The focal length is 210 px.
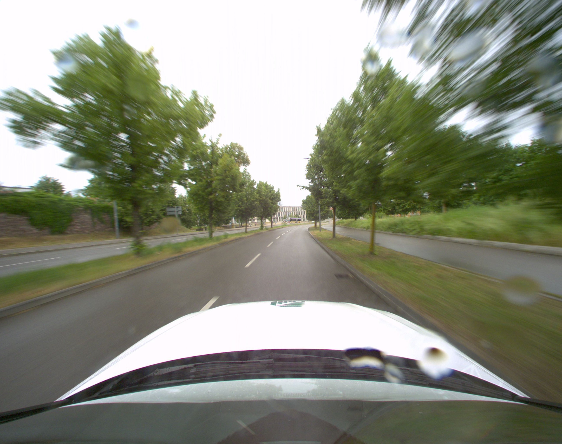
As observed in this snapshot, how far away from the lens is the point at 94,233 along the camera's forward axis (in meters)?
21.6

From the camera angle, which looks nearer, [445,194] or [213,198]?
[445,194]

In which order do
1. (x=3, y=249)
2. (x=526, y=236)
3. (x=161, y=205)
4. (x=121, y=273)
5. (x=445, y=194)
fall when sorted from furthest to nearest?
(x=3, y=249) > (x=161, y=205) > (x=526, y=236) > (x=445, y=194) > (x=121, y=273)

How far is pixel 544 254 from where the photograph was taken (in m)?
6.39

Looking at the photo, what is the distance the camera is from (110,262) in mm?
7288

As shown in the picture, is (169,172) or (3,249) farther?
(3,249)

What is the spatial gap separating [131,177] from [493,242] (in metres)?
14.8

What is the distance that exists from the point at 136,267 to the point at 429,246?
11.3m

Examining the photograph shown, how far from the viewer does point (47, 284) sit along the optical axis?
191 inches

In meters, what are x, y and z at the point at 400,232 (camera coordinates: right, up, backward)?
(8.74, -0.87, -15.95)

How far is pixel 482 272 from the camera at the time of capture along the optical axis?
195 inches

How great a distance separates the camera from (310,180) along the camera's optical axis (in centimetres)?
1491

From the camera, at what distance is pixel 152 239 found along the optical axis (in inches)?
838

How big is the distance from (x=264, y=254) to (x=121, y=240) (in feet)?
53.8

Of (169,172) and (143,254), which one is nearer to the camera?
(143,254)

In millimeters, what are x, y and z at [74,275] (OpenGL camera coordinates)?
(-5675, -1446, -5666)

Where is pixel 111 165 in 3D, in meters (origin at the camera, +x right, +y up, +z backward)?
(-6.26, 1.97, -7.60)

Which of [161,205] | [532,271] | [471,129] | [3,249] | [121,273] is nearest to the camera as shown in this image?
[471,129]

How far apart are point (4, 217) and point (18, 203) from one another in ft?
4.35

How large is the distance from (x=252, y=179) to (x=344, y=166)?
19.6 m

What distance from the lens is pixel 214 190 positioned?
15564 millimetres

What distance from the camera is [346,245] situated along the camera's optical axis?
11.4 m

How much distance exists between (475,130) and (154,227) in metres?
36.0
